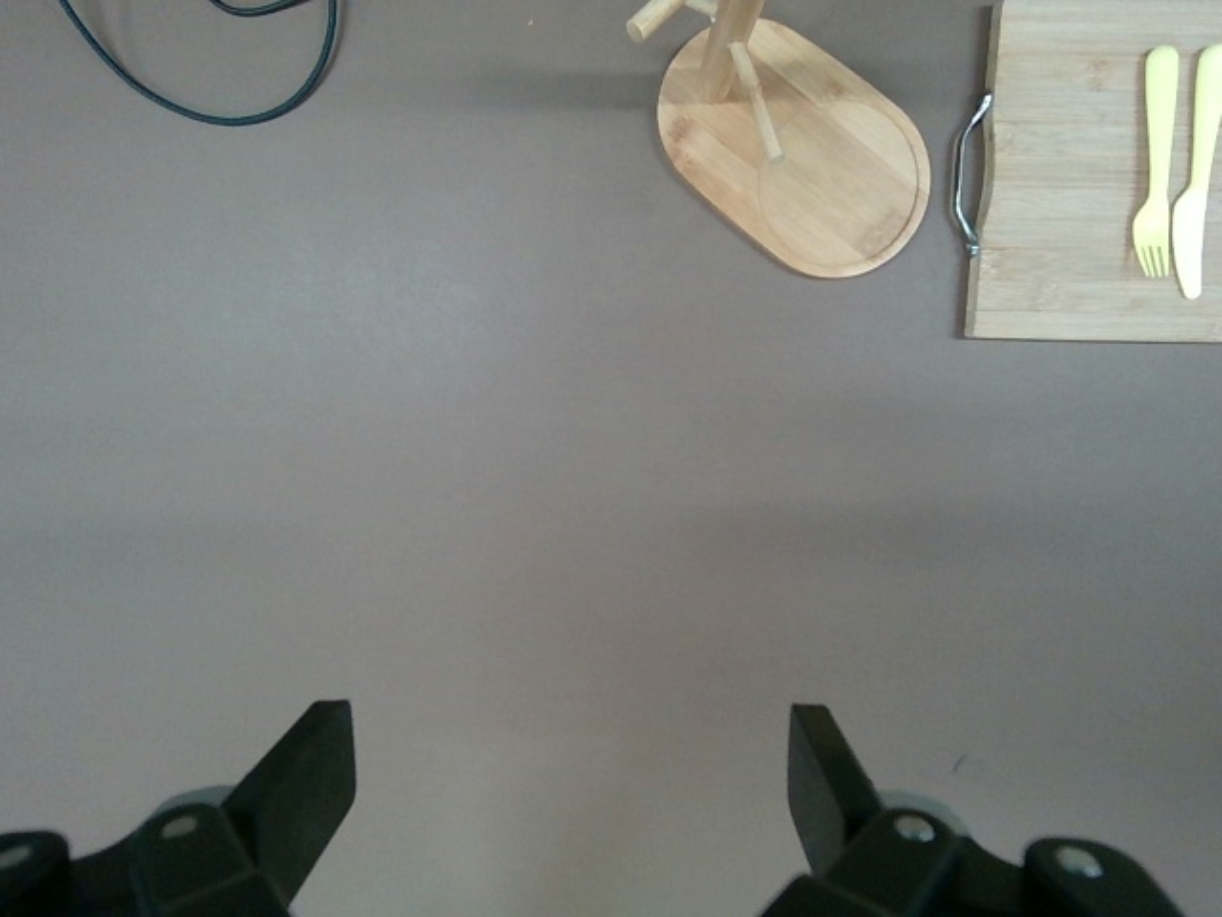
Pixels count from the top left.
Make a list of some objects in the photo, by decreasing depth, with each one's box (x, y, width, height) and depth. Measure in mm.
wooden mug tree: [628, 0, 302, 277]; 546 mm
yellow fork: [1132, 46, 46, 231]; 539 mm
wooden tray: [966, 0, 256, 342]; 538 mm

